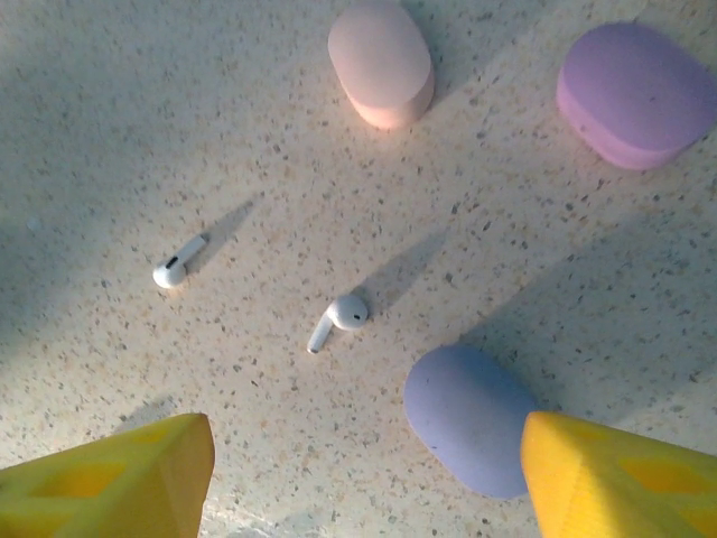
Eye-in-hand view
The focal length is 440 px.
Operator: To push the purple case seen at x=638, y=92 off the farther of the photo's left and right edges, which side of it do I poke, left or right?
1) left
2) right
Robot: 2) right
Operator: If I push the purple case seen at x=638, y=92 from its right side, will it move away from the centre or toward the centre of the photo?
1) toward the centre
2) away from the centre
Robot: 1) toward the centre
